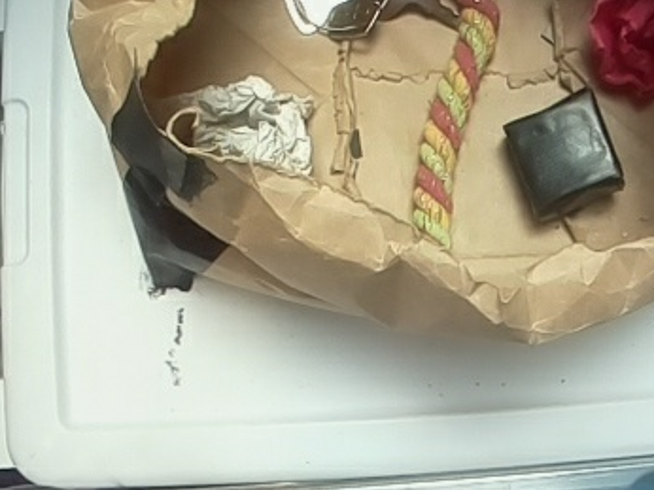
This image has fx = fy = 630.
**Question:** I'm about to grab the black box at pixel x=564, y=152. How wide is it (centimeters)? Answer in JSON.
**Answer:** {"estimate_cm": 4.1}

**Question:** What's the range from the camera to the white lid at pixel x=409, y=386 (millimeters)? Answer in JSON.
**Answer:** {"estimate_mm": 282}

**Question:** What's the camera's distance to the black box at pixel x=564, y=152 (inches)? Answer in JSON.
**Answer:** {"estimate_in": 10.4}

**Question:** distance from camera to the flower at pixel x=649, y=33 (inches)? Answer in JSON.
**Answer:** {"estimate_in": 9.9}

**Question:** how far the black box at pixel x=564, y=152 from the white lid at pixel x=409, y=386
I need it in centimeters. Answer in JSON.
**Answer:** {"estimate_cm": 12.2}

